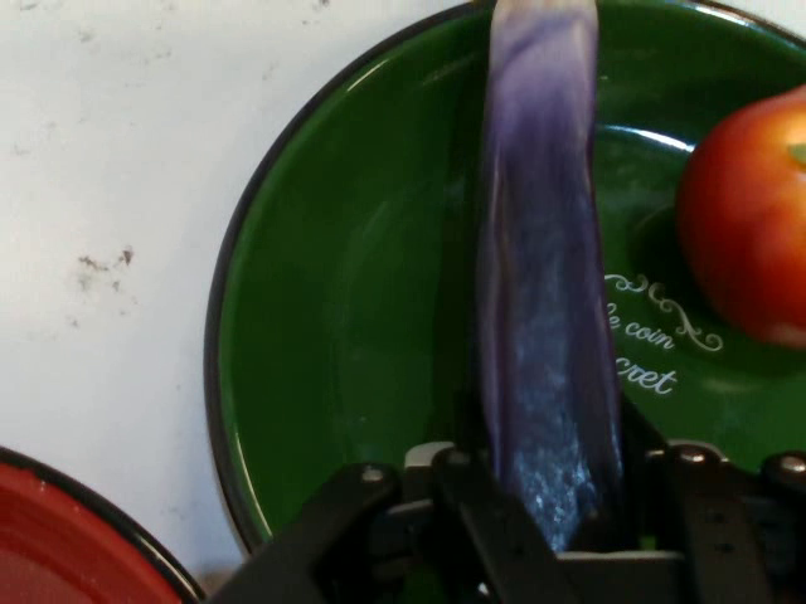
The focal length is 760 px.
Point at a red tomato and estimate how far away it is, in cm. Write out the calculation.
Position in the image: (749, 225)
Edges: (741, 110), (741, 329)
Size in pixels = 329 - 110 = 219 px
Physical size ≈ 6.0 cm
Depth = focal length × physical size / size in pixels = 760 × 6.0 / 219 = 20.8 cm
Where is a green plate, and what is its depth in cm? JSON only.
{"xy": [341, 327], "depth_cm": 23.5}
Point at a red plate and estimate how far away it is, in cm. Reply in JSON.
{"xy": [63, 534], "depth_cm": 19.1}
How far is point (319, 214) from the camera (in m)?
0.23
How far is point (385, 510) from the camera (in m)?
0.13
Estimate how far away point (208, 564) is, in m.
0.22
